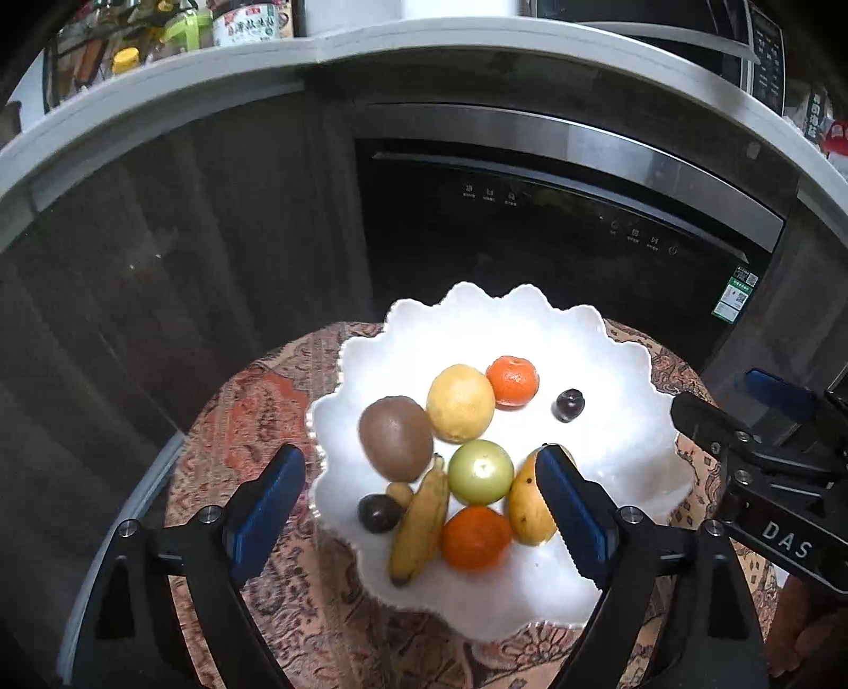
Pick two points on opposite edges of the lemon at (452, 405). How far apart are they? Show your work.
Real size ≈ 5.1 cm
Edges: (428, 415), (493, 391)
Size in pixels = √((493 − 428)² + (415 − 391)²) = 69 px
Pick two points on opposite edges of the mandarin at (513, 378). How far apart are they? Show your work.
Real size ≈ 4.5 cm
Edges: (505, 355), (523, 406)
Size in pixels = √((523 − 505)² + (406 − 355)²) = 54 px
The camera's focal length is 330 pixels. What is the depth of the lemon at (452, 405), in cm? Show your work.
Distance from the camera = focal length × real size ÷ size in pixels = 330 × 5.1 ÷ 69 = 24.4 cm
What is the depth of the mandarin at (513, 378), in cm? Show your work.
Distance from the camera = focal length × real size ÷ size in pixels = 330 × 4.5 ÷ 54 = 27.5 cm
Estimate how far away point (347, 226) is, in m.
0.497
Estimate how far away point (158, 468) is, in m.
0.300
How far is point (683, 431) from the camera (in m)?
0.112
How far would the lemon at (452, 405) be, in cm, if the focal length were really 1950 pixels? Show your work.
Distance from the camera = focal length × real size ÷ size in pixels = 1950 × 5.1 ÷ 69 = 144.1 cm
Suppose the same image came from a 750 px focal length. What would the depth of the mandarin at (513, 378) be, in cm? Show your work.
Distance from the camera = focal length × real size ÷ size in pixels = 750 × 4.5 ÷ 54 = 62.5 cm
